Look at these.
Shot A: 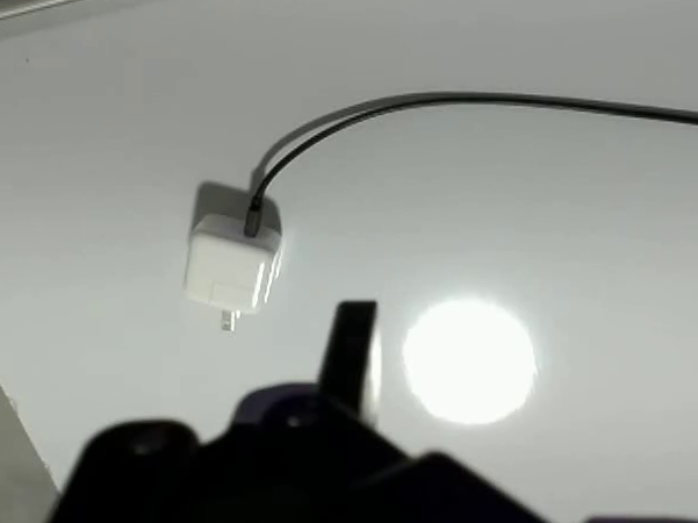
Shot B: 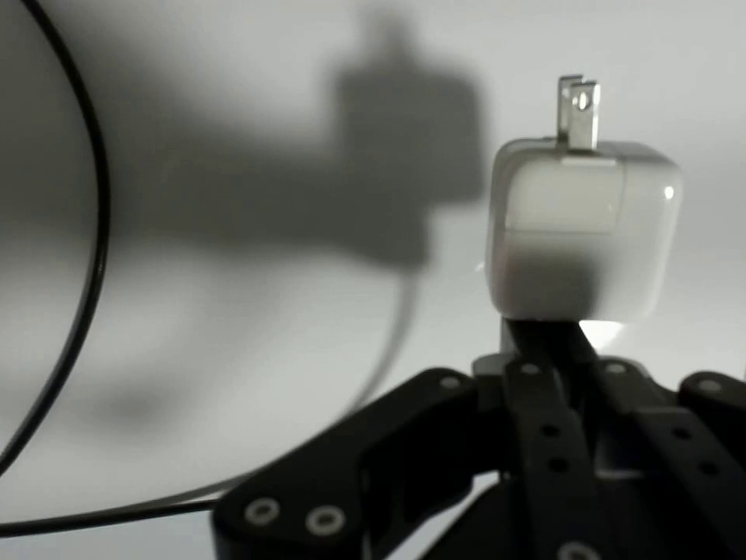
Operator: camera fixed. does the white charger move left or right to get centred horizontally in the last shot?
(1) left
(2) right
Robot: 1
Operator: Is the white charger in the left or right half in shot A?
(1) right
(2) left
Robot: 2
